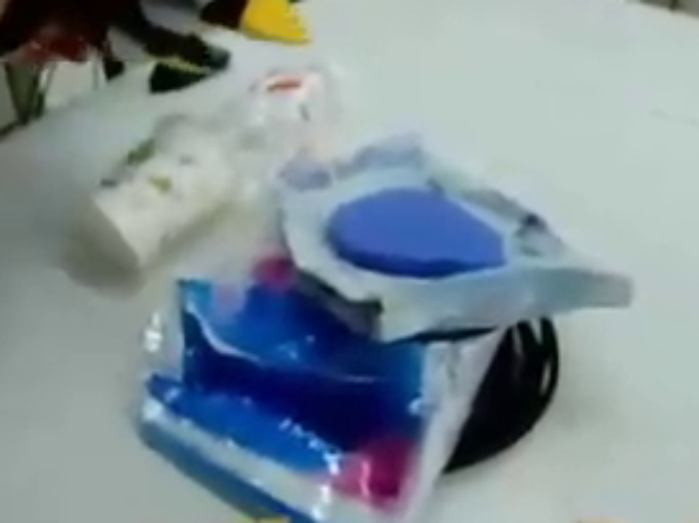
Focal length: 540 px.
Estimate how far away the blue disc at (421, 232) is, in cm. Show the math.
Actual size: about 8.2 cm
Edges: (326, 232), (495, 232)
Size in the image = 495 - 326 = 169 px
Depth = focal length * actual size / size in the image = 540 * 8.2 / 169 = 26.2 cm
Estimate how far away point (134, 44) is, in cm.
26.1
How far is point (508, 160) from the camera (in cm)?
38.4
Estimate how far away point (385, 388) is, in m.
0.175
